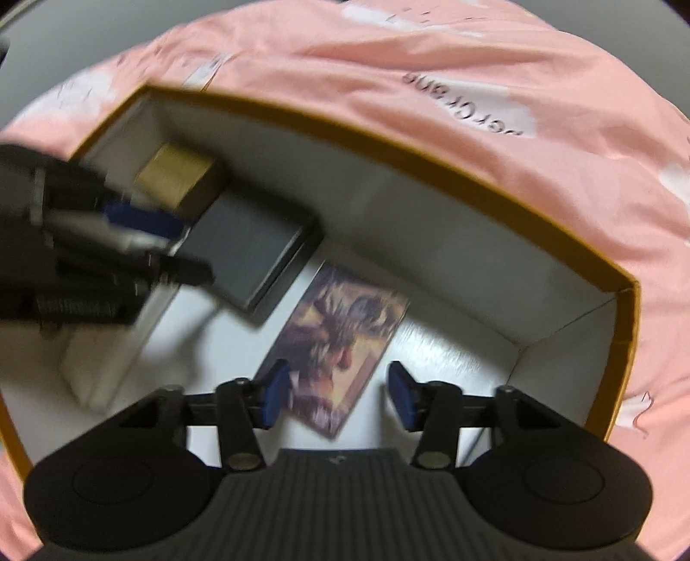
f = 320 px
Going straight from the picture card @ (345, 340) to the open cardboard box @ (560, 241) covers 12 cm.
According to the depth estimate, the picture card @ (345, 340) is 18 cm from the camera.
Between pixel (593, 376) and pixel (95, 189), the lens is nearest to pixel (593, 376).
